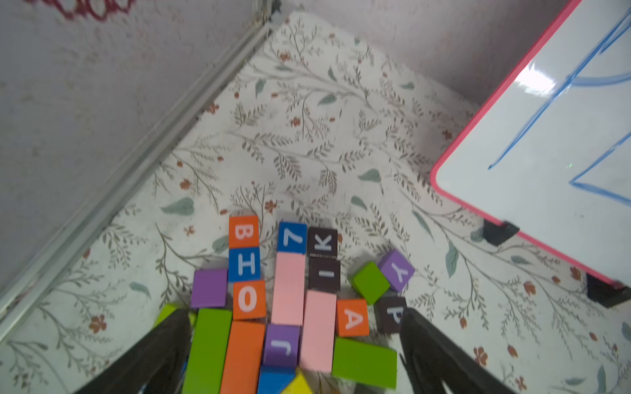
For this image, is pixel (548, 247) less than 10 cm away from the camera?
no
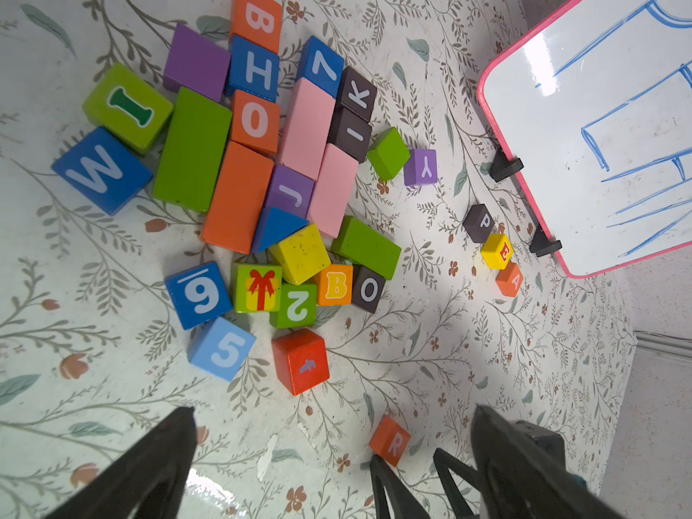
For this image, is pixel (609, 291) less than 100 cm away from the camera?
yes
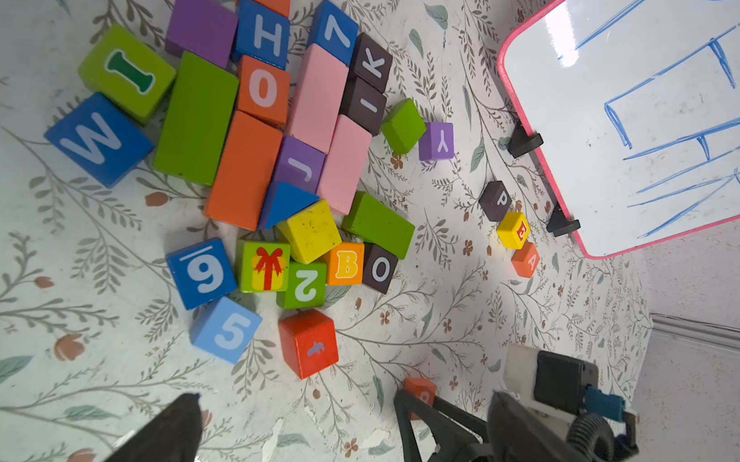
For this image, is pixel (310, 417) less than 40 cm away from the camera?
yes
